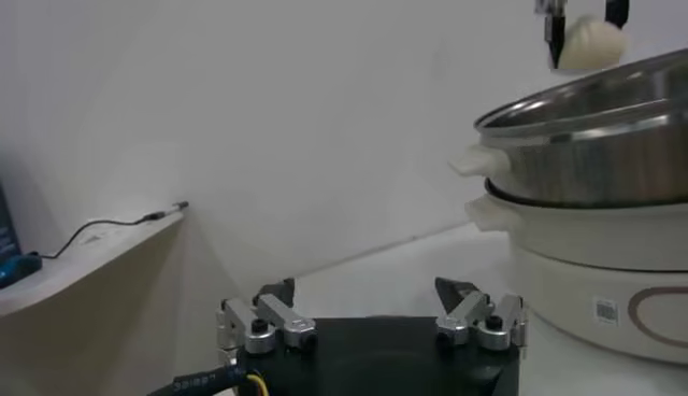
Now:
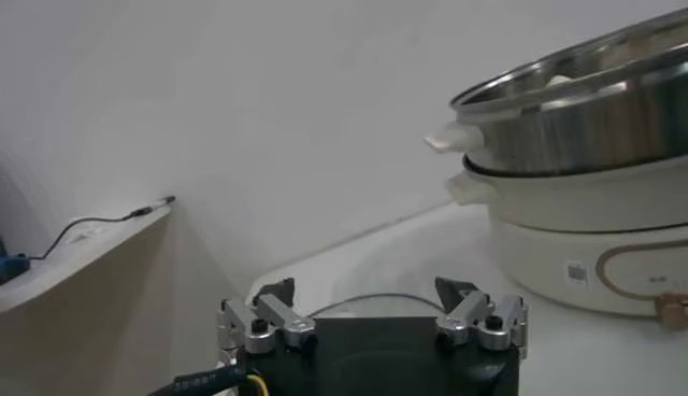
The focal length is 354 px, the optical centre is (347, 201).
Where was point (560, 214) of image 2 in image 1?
[588, 248]
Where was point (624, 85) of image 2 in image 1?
[665, 119]
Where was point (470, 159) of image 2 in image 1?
[493, 184]
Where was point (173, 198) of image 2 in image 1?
[186, 204]
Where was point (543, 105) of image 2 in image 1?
[575, 134]
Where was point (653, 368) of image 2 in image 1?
out of view
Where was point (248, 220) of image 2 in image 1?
[260, 230]
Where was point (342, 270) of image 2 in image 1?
[352, 287]
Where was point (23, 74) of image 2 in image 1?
[51, 76]
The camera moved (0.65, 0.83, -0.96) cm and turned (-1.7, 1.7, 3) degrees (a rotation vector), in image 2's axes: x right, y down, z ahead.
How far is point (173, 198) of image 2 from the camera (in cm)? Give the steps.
Same point in image 1: (186, 204)
Lens distortion: small
Without the rotation = (186, 204) rotated by (1.7, -1.7, -3) degrees = (173, 202)
Parallax in y = 202 - 198 = 4 px, too small to triangulate
Estimated depth ≈ 69.9 cm
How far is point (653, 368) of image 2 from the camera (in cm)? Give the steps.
Same point in image 1: out of view, so can't triangulate
Estimated depth ≈ 26.7 cm
